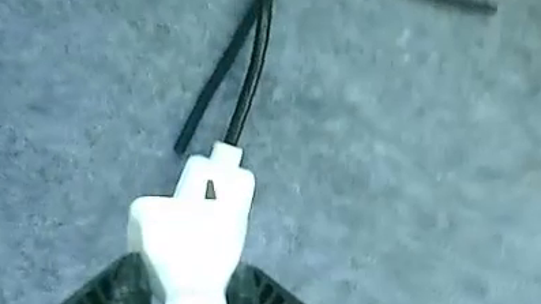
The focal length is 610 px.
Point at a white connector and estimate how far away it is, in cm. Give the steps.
Pixel: (188, 236)
Edges: (129, 250), (239, 263)
Span in pixels = √((239 − 129)² + (263 − 250)²) = 111 px
Physical span ≈ 2.5 cm
Depth = focal length × physical span / span in pixels = 610 × 2.5 / 111 = 13.7 cm
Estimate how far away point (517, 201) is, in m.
0.244
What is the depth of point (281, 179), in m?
0.247
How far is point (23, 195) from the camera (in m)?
0.250
